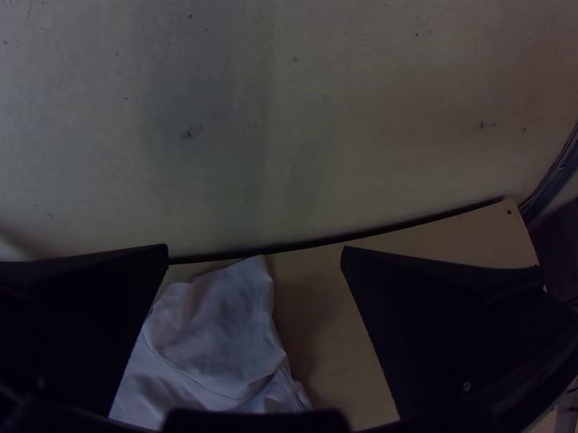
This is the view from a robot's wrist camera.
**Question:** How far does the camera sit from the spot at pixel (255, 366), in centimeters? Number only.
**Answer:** 25

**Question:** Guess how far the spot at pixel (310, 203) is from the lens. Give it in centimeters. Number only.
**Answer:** 27

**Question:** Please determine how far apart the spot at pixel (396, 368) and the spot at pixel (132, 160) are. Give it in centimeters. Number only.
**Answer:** 22

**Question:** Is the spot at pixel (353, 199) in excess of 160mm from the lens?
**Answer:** yes

